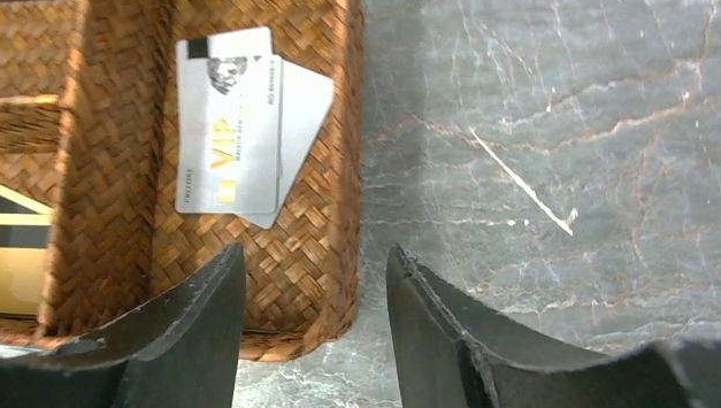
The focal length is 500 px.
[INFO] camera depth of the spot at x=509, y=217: 25 cm
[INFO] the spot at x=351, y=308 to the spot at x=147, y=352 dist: 17 cm
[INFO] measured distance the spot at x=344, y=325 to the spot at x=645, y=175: 16 cm
